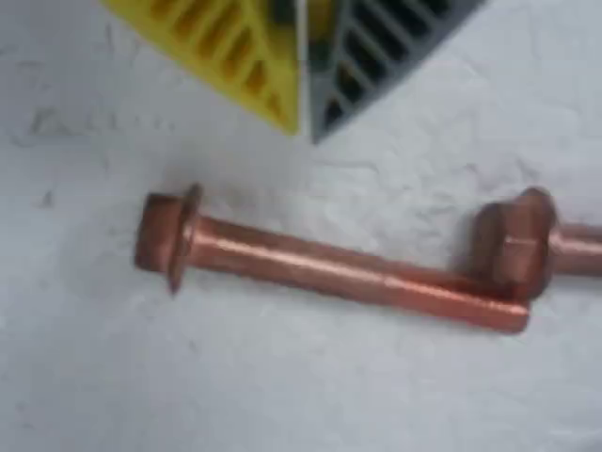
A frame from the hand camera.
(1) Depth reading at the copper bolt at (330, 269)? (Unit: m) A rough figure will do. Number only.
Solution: 0.13
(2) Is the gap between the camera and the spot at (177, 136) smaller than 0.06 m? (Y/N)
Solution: N
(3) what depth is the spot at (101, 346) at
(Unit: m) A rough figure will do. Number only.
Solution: 0.15
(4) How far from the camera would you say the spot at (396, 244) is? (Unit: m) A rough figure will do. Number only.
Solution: 0.15
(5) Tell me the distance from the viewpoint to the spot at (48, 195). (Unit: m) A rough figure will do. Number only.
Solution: 0.15
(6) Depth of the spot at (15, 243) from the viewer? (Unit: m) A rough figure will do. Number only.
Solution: 0.15
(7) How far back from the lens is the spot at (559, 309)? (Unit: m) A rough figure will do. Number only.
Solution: 0.14
